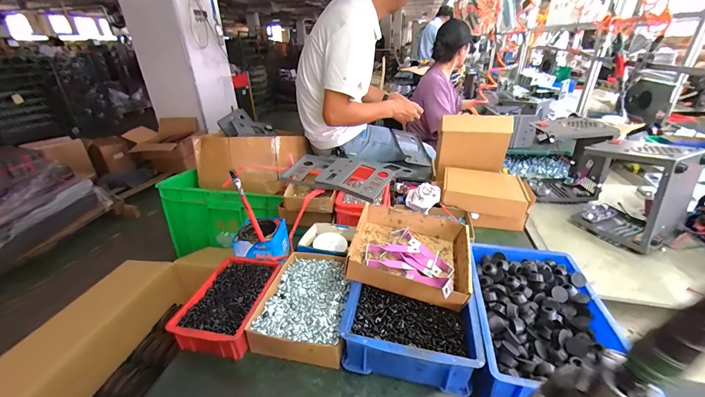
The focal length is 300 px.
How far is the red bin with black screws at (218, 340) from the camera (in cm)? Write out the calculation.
Edges: (237, 256), (198, 352)
Physical size ≈ 19.7 cm
Size in the image = √((237 - 198)² + (352 - 256)²) = 104 px
Distance = focal length × physical size / size in the image = 300 × 19.7 / 104 = 56.8 cm
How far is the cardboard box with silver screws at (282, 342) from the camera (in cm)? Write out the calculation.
Edges: (297, 252), (297, 361)
Physical size ≈ 21.3 cm
Size in the image = 361 - 252 = 109 px
Distance = focal length × physical size / size in the image = 300 × 21.3 / 109 = 58.6 cm
